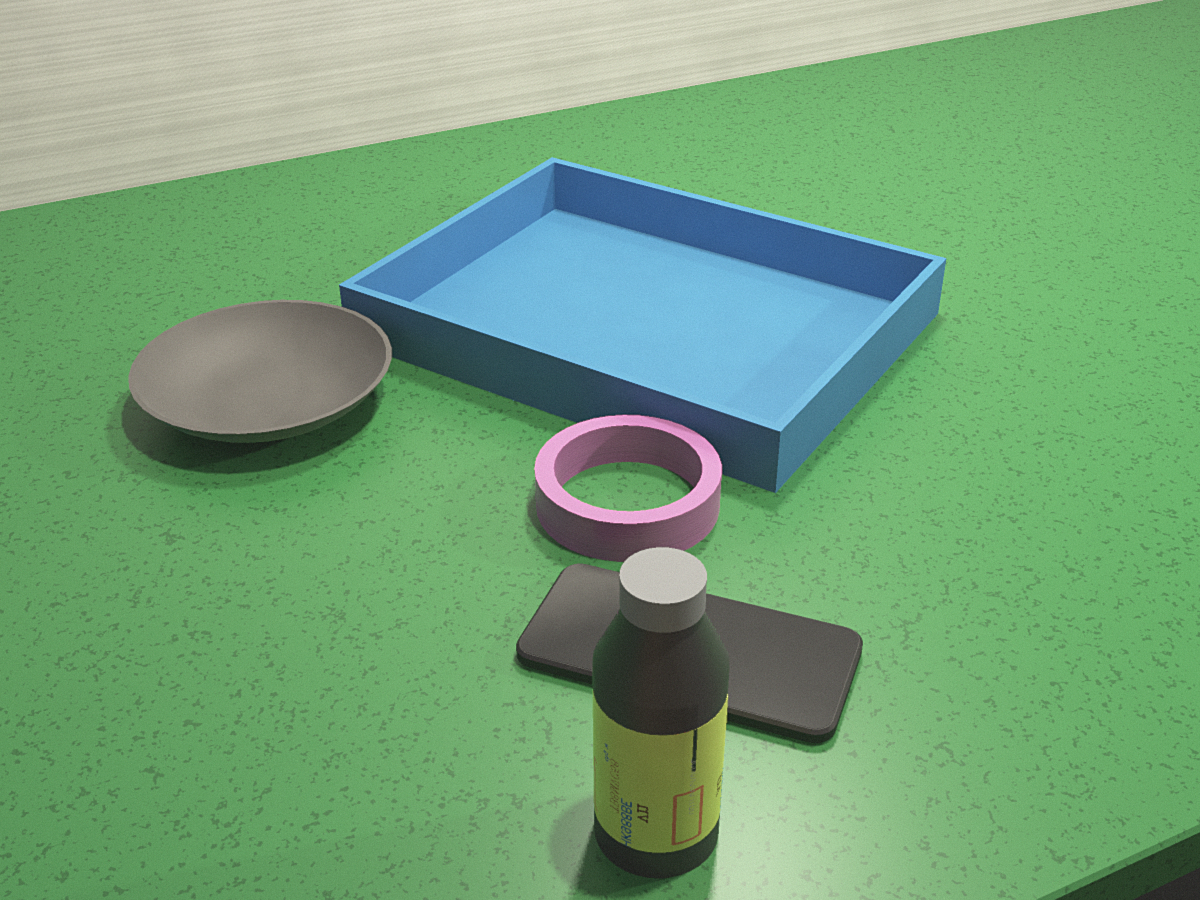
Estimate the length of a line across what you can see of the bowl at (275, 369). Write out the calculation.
Physical size ≈ 14.4 cm
Endpoints: (130, 390), (390, 353)
Size in the image = √((390 − 130)² + (390 − 353)²) = 263 px
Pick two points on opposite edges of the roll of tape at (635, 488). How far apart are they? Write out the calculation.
Physical size ≈ 9.2 cm
Endpoints: (535, 488), (720, 488)
Size in the image = 720 − 535 = 185 px
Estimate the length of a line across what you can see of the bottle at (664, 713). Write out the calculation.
Physical size ≈ 4.8 cm
Endpoints: (593, 713), (726, 713)
Size in the image = 726 − 593 = 133 px
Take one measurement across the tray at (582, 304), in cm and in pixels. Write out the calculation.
Physical size ≈ 31.0 cm
Endpoints: (389, 255), (877, 379)
Size in the image = √((877 − 389)² + (379 − 255)²) = 504 px
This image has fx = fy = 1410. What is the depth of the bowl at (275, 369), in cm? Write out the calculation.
Depth = focal length × physical size ÷ size in the image = 1410 × 14.4 ÷ 263 = 77.2 cm
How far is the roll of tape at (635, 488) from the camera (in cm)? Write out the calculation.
Depth = focal length × physical size ÷ size in the image = 1410 × 9.2 ÷ 185 = 70.1 cm
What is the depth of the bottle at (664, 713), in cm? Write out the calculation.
Depth = focal length × physical size ÷ size in the image = 1410 × 4.8 ÷ 133 = 50.9 cm
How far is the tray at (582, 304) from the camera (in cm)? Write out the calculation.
Depth = focal length × physical size ÷ size in the image = 1410 × 31.0 ÷ 504 = 86.7 cm
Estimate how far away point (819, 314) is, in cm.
89.0
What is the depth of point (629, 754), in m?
0.502
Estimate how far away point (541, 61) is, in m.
1.157
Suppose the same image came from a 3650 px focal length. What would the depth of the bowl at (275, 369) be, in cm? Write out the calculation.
Depth = focal length × physical size ÷ size in the image = 3650 × 14.4 ÷ 263 = 199.8 cm
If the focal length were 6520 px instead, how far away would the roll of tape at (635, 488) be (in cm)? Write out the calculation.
Depth = focal length × physical size ÷ size in the image = 6520 × 9.2 ÷ 185 = 324.2 cm
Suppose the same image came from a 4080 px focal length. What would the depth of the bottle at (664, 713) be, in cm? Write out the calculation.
Depth = focal length × physical size ÷ size in the image = 4080 × 4.8 ÷ 133 = 147.2 cm
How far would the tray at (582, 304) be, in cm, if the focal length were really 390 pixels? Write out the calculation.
Depth = focal length × physical size ÷ size in the image = 390 × 31.0 ÷ 504 = 24.0 cm
